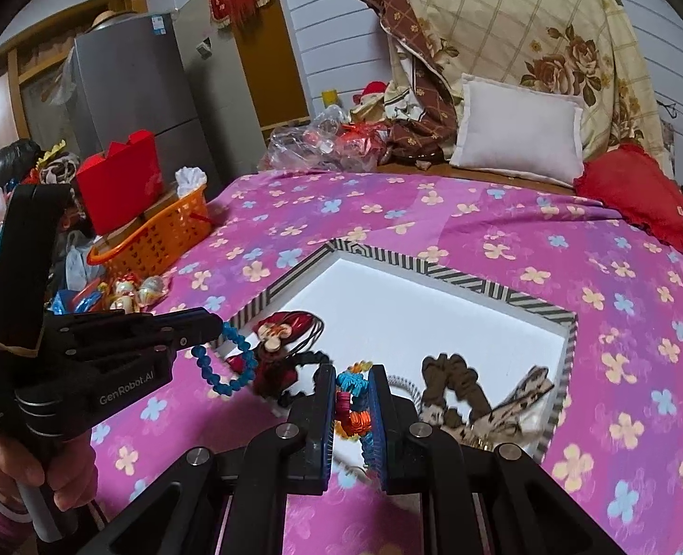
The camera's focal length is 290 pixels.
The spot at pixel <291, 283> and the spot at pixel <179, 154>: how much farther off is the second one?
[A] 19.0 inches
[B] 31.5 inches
B

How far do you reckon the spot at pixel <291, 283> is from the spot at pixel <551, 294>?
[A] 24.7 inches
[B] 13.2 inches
B

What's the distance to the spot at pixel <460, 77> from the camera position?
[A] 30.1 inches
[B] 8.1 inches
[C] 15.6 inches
A

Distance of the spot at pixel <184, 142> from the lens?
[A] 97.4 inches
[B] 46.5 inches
B

